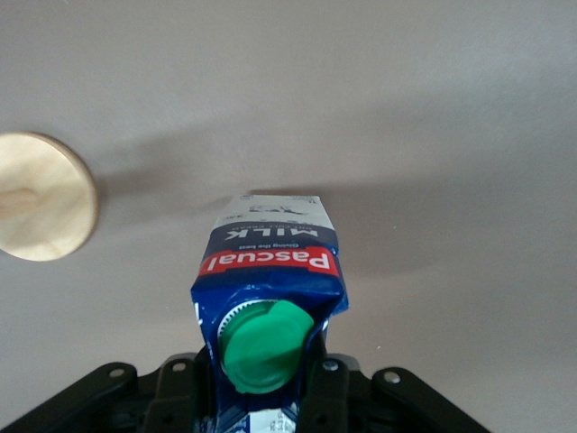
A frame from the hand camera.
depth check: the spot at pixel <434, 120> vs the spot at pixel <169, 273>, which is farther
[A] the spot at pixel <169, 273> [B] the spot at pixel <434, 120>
[A] the spot at pixel <169, 273>
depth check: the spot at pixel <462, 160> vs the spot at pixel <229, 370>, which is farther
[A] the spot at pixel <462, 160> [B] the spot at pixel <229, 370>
[A] the spot at pixel <462, 160>
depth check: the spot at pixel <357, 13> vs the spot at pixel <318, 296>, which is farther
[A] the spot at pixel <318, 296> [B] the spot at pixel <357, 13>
[B] the spot at pixel <357, 13>
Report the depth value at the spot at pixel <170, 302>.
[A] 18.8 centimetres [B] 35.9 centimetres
[B] 35.9 centimetres
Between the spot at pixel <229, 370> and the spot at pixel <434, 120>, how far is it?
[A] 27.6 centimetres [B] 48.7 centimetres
[A] 27.6 centimetres
